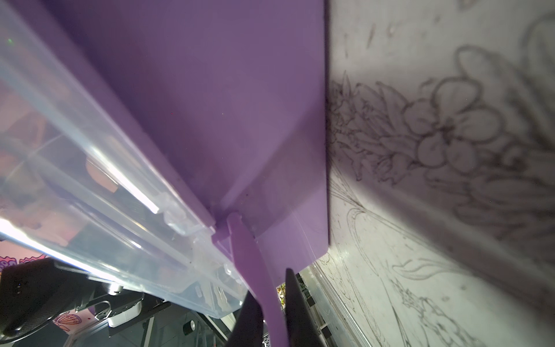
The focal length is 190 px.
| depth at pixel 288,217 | 126 millimetres |
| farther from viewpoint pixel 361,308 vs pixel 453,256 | pixel 361,308 |
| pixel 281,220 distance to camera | 122 millimetres |
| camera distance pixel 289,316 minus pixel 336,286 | -187 millimetres |
